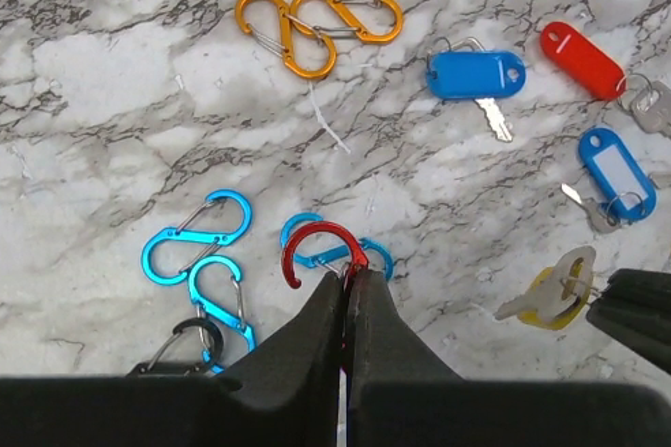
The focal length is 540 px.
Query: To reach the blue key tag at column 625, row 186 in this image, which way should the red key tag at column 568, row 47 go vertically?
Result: Down.
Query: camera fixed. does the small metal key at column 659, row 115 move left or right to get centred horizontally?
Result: Left.
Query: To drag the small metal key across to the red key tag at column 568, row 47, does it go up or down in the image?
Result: Up.
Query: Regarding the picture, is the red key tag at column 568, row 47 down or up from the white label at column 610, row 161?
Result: Up.
